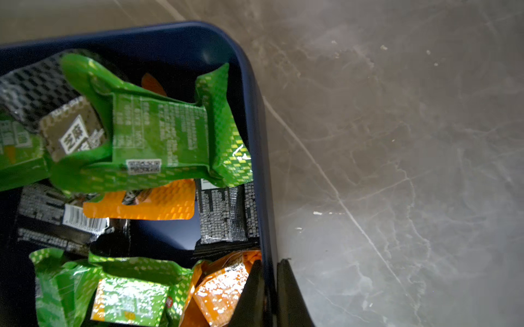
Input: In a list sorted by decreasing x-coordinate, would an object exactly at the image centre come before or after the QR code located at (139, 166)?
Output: before
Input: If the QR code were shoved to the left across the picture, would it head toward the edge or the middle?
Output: the edge
